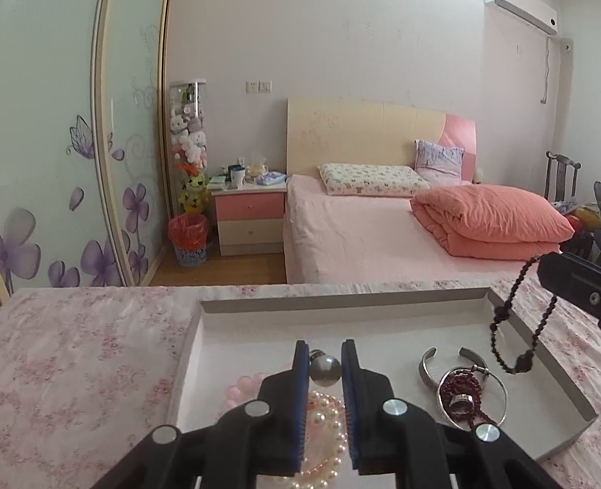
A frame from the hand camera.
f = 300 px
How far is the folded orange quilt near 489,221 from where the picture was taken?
3.3ft
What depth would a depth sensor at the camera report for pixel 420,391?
0.7ft
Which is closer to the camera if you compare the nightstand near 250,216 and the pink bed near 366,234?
the pink bed
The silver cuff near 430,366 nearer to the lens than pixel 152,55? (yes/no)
yes
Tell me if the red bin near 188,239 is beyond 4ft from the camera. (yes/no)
yes
